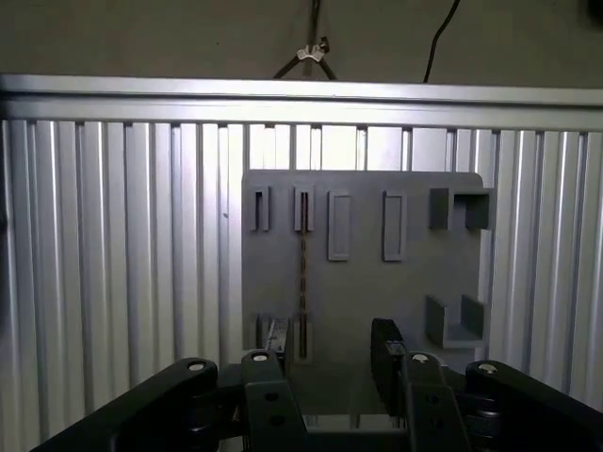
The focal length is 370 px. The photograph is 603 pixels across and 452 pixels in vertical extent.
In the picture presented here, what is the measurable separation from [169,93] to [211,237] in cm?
12.5

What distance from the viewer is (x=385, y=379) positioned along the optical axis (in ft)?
0.398

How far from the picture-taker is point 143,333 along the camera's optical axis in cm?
32.6

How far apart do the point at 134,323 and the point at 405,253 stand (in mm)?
244

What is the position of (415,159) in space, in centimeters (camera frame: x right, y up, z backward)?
(9.8, 6.1, -32.2)

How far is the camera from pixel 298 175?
1.018 ft

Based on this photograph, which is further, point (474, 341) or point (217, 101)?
point (217, 101)

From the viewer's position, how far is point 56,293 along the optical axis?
0.320 meters

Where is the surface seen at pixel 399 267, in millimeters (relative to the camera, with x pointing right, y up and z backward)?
(84, -33, -321)

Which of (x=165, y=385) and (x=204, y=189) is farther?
(x=204, y=189)

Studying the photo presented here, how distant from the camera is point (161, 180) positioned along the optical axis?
1.037 feet

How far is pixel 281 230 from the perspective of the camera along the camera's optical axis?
31.4 centimetres

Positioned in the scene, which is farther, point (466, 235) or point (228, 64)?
point (228, 64)

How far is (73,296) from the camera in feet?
1.053

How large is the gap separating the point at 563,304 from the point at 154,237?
0.372m

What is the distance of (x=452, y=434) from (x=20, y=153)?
37.2 cm

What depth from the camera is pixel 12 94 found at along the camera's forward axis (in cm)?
30.6
